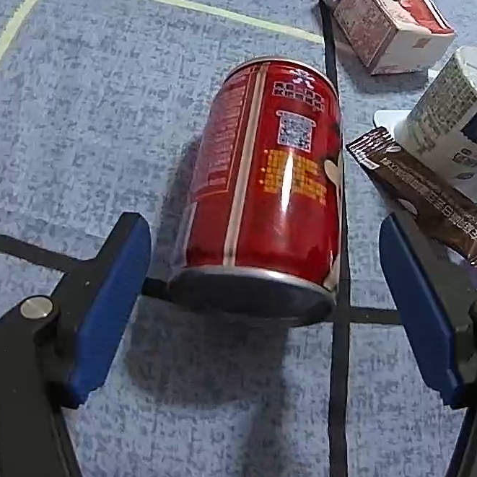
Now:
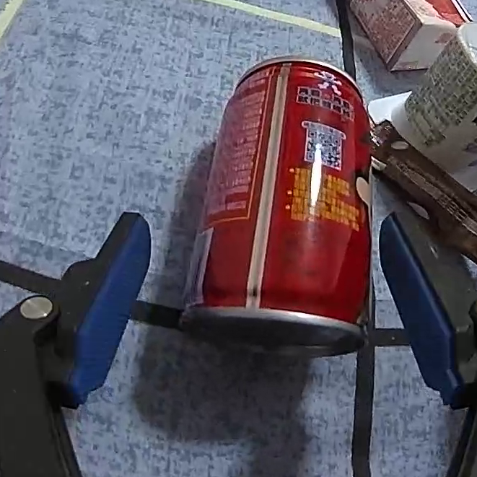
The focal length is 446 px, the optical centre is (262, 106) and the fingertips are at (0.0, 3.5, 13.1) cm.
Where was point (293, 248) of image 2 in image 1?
[265, 217]
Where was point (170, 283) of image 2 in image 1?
[160, 257]
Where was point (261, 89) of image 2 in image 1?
[242, 85]
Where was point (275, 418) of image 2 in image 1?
[255, 385]
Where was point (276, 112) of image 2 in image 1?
[254, 103]
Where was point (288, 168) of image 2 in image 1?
[262, 149]
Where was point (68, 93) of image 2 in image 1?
[72, 91]
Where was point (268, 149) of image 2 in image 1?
[245, 134]
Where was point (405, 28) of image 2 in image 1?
[383, 34]
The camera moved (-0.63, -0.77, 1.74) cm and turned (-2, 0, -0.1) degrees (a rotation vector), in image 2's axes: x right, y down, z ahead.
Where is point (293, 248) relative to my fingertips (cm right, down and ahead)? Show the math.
Same point in image 1: (265, 217)
Lens distortion: too large to triangulate
Estimated depth: about 10.0 cm
Right of the camera = (x - centre x) * depth / focal length = (293 - 262) * 10.0 / 446 = 0.7 cm
Down from the camera = (y - centre y) * depth / focal length = (248 - 106) * 10.0 / 446 = 3.2 cm
Offset = (right, down, depth) - fingertips = (0.7, 3.2, 10.0) - (0.0, 3.5, 13.1) = (0.7, -0.3, -3.1) cm
Between the fingers? maybe
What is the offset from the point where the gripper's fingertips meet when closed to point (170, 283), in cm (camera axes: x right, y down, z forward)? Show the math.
Same point in image 1: (160, 257)
Lens distortion: too large to triangulate
Estimated depth: about 13.0 cm
Right of the camera: about -2.9 cm
Down from the camera: about 5.6 cm
Offset = (right, down, depth) - fingertips = (-2.9, 5.6, 13.0) - (0.0, 3.5, 13.1) = (-2.9, 2.1, -0.1) cm
Between the fingers? no
